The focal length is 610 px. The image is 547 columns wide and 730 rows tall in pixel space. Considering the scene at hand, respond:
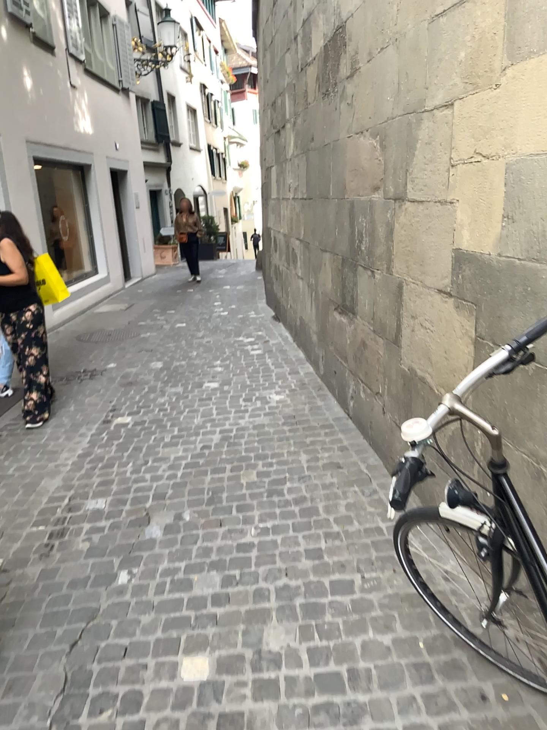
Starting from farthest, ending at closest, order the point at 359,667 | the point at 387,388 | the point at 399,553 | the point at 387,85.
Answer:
the point at 387,388, the point at 387,85, the point at 359,667, the point at 399,553

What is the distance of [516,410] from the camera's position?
6.09ft

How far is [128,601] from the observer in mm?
2363

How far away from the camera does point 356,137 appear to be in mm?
3314

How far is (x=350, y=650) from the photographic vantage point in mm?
2010

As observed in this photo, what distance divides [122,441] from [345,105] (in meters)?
2.46

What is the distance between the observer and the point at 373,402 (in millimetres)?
3354

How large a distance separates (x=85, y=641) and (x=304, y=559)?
2.91 ft

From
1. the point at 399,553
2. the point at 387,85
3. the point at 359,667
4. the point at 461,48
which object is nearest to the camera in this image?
the point at 399,553

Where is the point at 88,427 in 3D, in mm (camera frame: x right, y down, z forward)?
(-1273, 489, 4230)

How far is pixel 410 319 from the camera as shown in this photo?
2.78m

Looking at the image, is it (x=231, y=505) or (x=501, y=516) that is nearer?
(x=501, y=516)

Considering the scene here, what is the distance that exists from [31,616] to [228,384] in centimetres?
268

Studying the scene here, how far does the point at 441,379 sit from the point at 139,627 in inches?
58.1

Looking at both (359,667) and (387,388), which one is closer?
(359,667)

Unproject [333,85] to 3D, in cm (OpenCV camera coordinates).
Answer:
(38, -169, 381)

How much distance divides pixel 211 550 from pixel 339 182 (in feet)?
7.63

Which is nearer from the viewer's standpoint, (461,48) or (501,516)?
(501,516)

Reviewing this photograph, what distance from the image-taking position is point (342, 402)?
414cm

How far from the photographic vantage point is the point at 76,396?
16.1ft

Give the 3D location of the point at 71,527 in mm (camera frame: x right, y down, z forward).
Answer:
(-975, 826, 2963)

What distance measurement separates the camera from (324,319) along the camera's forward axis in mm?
4461

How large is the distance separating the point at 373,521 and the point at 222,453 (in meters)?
1.17
